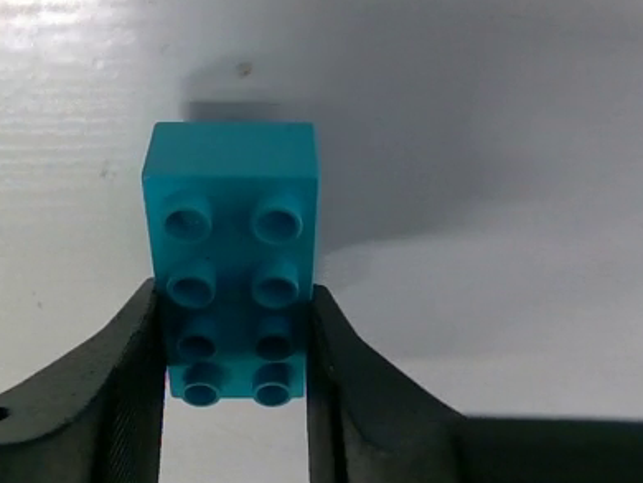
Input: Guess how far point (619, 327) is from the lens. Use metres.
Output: about 0.189 m
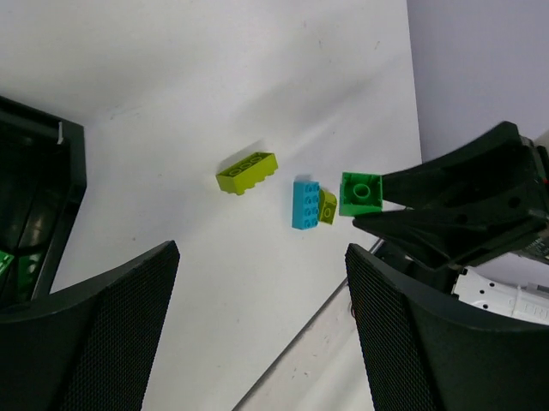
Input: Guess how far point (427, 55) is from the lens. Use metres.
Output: about 0.644 m
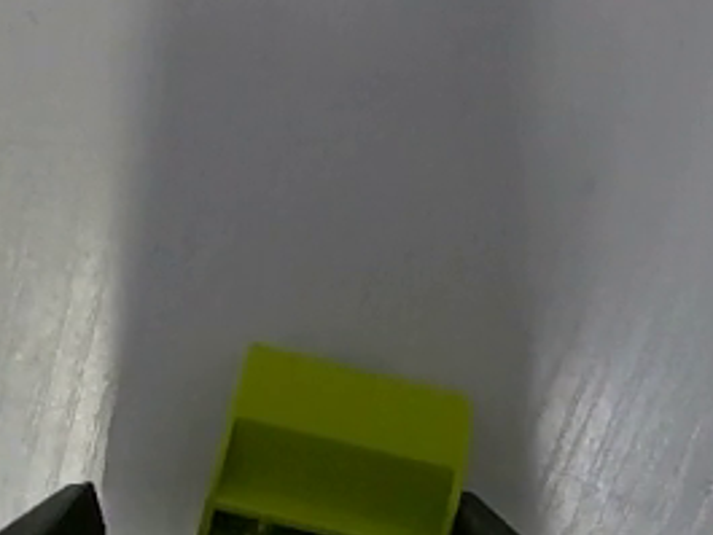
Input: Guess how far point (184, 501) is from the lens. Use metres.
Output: about 0.150 m
